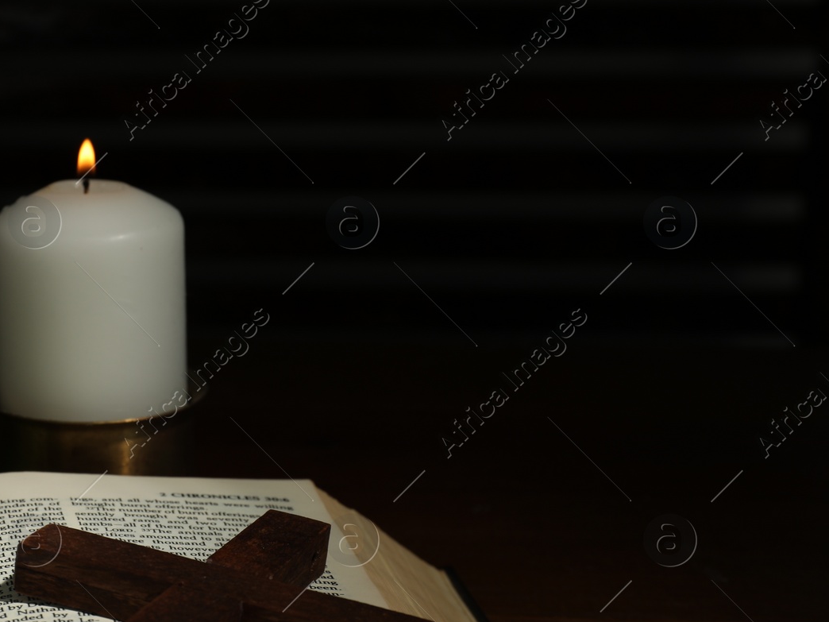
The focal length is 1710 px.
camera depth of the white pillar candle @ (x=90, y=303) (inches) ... 20.2
